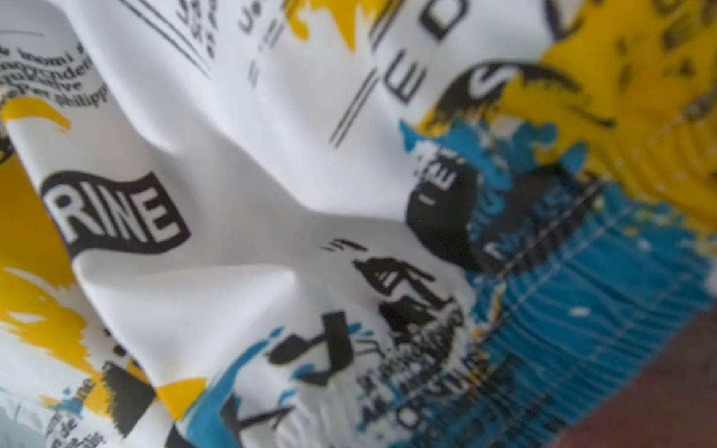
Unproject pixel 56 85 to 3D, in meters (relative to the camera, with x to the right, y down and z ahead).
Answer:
(-0.070, -0.030, 0.091)

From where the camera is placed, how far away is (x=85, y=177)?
85 mm

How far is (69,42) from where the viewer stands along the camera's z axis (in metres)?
0.096

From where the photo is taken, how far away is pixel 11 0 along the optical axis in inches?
3.82

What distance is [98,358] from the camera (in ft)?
0.284

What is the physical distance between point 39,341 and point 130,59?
63 millimetres

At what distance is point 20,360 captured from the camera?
0.283 feet

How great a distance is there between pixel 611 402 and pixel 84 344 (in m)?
0.124

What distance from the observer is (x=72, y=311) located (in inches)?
3.49

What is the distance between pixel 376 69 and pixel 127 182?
0.058 meters

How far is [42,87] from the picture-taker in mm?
90

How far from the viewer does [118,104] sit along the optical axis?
92 millimetres

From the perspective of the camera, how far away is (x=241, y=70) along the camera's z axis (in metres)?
0.082

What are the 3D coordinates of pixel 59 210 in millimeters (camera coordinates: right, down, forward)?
(-63, -3, 81)

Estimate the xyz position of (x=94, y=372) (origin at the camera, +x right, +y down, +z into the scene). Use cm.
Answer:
(-6.0, 3.2, 8.6)
